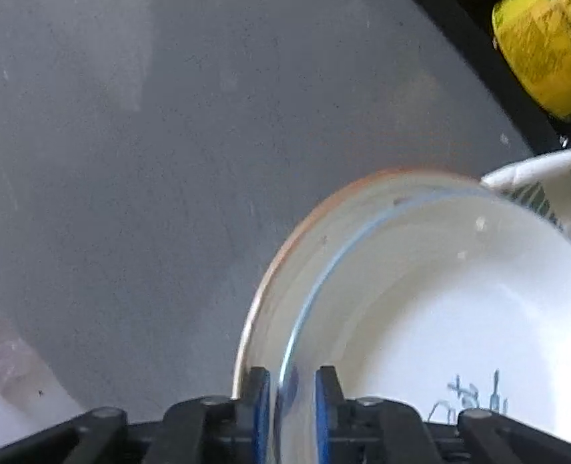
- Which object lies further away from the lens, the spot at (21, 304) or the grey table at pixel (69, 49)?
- The grey table at pixel (69, 49).
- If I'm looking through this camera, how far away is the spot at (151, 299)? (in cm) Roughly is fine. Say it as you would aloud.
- Nineteen centimetres.
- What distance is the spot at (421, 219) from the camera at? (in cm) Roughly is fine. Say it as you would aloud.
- Twenty centimetres.
